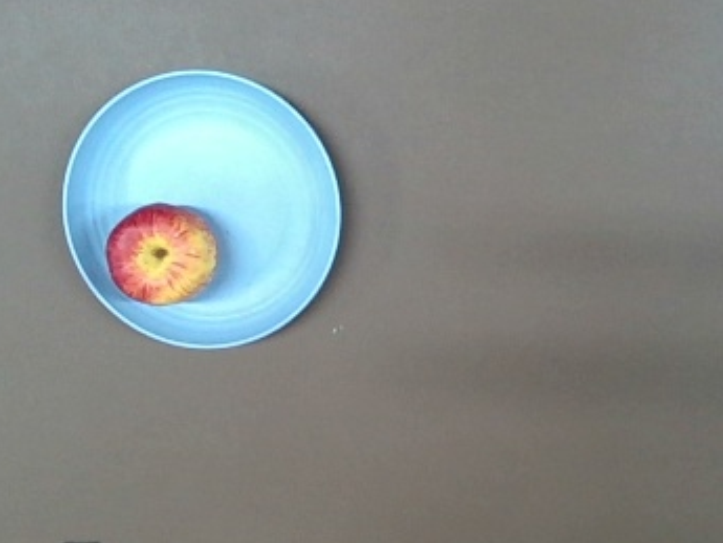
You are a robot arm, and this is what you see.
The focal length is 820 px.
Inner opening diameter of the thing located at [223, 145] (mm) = 187
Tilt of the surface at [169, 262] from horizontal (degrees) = 7
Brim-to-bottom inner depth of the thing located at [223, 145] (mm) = 20
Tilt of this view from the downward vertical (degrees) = 10
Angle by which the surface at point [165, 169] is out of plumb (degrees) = 89
